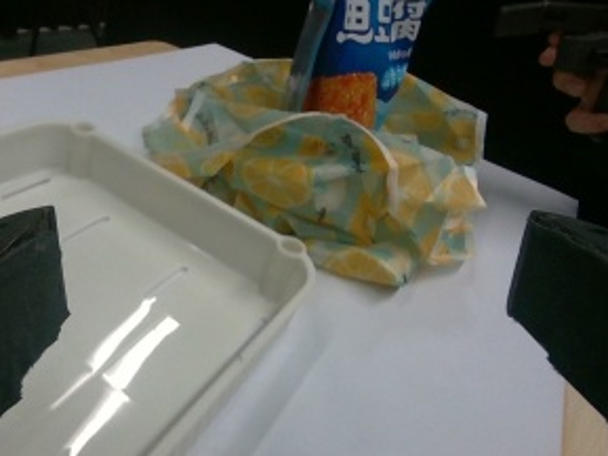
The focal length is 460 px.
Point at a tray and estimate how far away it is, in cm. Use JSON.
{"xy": [190, 282], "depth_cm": 26.1}
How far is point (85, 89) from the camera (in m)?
0.453
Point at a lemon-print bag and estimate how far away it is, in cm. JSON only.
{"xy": [367, 192], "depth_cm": 27.8}
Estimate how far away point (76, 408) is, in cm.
18.8
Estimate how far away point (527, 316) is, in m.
0.085
